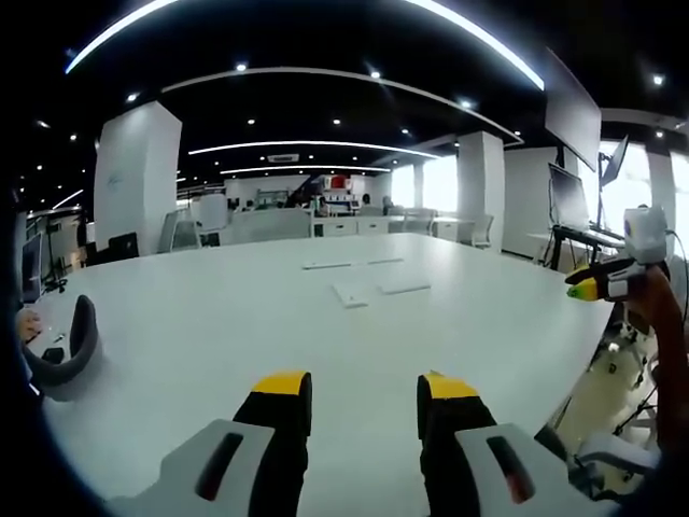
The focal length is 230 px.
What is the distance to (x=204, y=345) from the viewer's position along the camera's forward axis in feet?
0.788

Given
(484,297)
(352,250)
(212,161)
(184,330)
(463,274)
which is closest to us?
(184,330)

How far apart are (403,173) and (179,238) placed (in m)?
5.583

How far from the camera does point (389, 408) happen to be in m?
0.169

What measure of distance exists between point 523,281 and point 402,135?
5309 millimetres

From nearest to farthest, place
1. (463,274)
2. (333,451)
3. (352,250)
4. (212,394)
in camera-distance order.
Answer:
(333,451) → (212,394) → (463,274) → (352,250)

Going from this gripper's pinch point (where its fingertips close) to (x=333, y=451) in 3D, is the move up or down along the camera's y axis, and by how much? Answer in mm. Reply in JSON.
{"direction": "down", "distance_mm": 85}

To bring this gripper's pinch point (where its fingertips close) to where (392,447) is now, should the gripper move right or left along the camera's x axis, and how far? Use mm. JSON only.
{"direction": "right", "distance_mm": 27}

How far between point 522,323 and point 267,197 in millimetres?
6174

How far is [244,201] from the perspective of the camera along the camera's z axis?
5.355 meters

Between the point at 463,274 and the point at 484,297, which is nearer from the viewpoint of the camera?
the point at 484,297

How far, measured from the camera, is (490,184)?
363.2cm

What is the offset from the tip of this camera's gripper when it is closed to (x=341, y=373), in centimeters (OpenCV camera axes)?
(-1.6, 6.1, 9.3)

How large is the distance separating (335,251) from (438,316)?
563mm

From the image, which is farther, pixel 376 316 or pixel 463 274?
pixel 463 274

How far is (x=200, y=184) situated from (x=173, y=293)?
6.698 meters

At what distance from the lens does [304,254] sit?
777mm

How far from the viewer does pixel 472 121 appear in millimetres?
3456

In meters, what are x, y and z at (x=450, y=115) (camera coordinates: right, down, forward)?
(1.744, -2.856, 3.429)

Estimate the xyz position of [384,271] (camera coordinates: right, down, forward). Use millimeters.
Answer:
(65, 17, 577)

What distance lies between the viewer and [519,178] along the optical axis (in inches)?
172.17

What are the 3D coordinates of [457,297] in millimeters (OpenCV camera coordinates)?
(184, 61, 401)

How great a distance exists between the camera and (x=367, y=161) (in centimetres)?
567.2

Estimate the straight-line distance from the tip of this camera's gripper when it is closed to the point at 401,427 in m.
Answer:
0.090

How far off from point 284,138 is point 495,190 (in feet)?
15.542

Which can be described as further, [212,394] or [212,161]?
[212,161]

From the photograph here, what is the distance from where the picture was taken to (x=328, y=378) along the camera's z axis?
20.8cm
